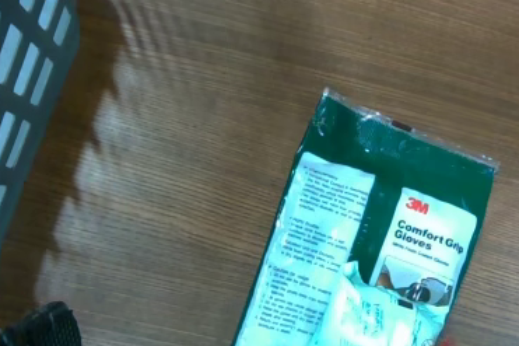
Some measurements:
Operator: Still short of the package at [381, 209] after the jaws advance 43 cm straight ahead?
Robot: no
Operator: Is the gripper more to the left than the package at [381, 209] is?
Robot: yes
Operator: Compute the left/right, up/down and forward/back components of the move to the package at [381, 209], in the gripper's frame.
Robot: right: 4.3 cm, then down: 8.5 cm, then forward: 18.6 cm
